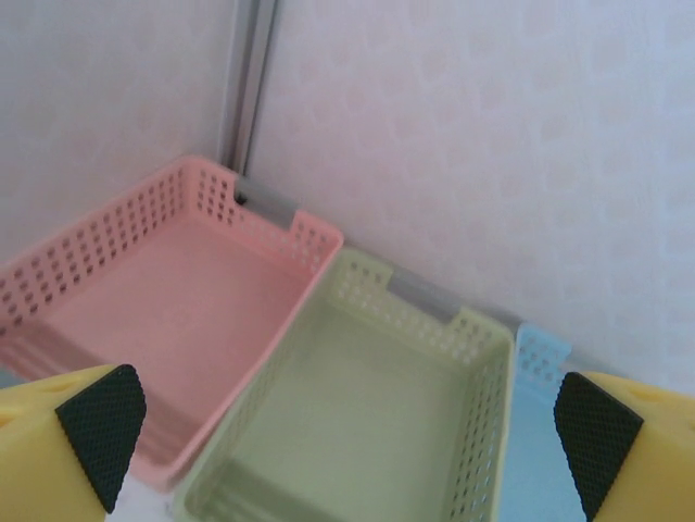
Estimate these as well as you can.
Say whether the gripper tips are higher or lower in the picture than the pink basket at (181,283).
lower
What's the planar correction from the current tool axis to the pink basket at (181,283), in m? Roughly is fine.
0.19 meters to the left, 0.18 meters down
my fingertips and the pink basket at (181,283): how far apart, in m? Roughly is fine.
0.41 meters
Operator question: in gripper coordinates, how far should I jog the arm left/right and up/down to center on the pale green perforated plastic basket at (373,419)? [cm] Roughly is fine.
2 centimeters to the right, 27 centimeters down
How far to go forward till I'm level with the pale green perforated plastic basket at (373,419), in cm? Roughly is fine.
22 centimeters
